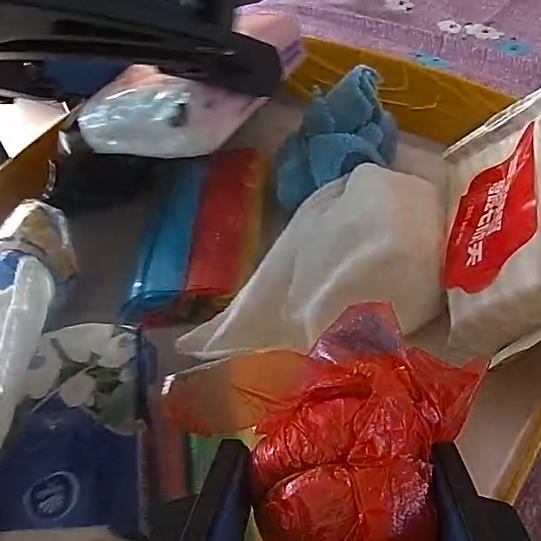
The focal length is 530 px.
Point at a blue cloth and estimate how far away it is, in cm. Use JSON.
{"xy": [333, 133], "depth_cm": 19.2}
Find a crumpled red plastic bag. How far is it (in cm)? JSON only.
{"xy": [349, 498], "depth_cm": 9.5}
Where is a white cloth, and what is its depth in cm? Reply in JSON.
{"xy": [359, 246], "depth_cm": 16.3}
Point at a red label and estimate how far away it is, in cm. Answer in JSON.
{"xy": [506, 211], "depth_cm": 15.5}
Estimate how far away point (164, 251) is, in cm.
18.7
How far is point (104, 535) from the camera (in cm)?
12.7
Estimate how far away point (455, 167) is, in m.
0.220
